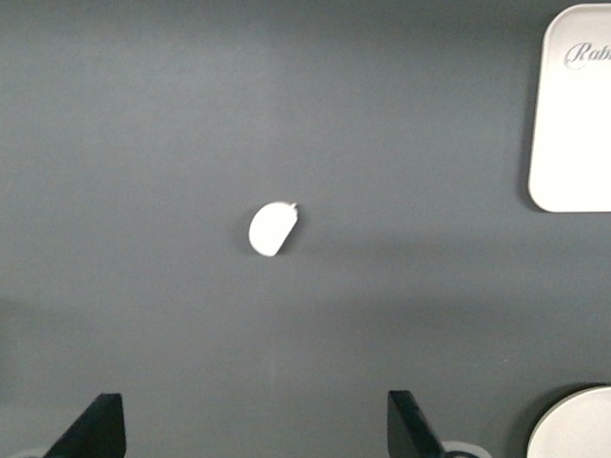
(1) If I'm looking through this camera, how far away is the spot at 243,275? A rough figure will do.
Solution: Roughly 56 cm
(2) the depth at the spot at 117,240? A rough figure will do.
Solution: Roughly 55 cm
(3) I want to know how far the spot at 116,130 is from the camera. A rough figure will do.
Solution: Roughly 52 cm
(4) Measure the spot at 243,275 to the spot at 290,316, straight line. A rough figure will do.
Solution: Roughly 8 cm
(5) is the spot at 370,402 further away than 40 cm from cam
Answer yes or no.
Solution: Yes
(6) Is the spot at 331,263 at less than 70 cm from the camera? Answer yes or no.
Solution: Yes
